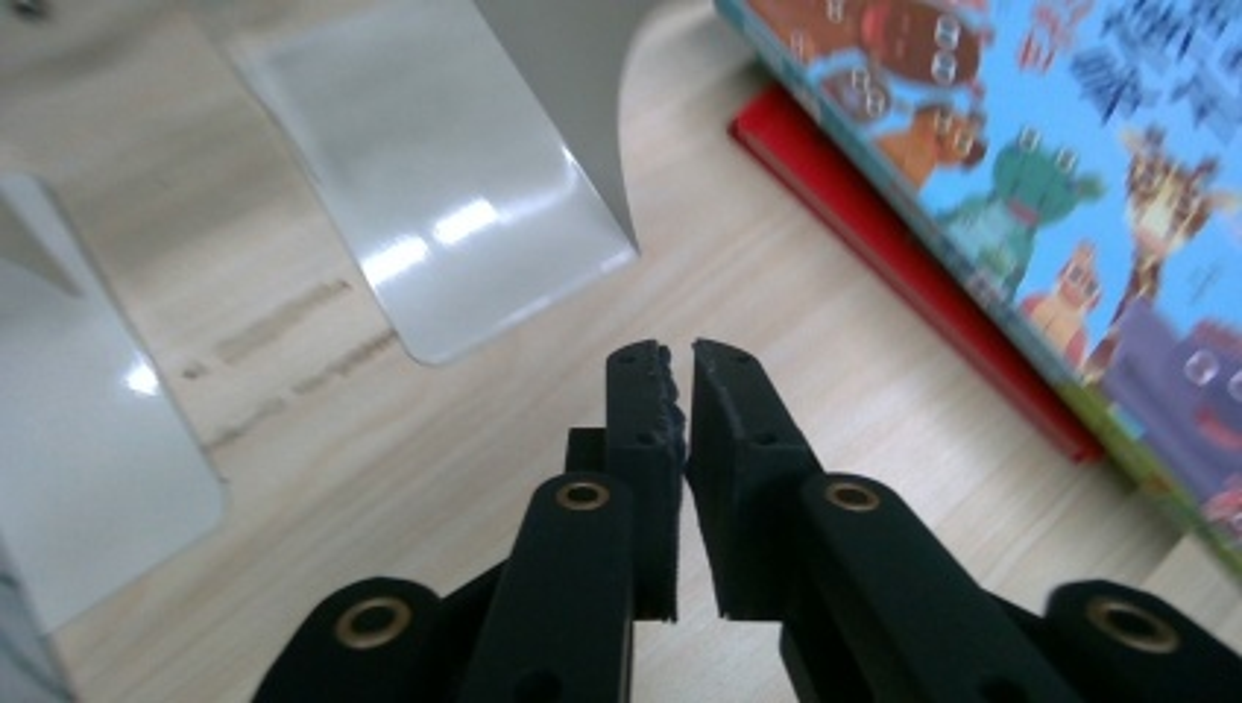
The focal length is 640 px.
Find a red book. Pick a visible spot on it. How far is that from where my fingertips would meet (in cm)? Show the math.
Where the fingertips would meet: pixel (675, 394), depth ≈ 11.4 cm
Red book: pixel (894, 250), depth ≈ 22.9 cm
Forward = object depth − fingertip depth = 22.9 − 11.4 = 11.5 cm
Right of the fingertips ≈ 8.9 cm
Down from the fingertips ≈ -4.4 cm
Total distance = √(forward² + right² + down²) = √(11.5² + 8.9² + (-4.4)²) = 15.2 cm
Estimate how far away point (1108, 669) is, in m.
0.051
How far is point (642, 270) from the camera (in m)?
0.225
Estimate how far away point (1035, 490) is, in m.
0.220
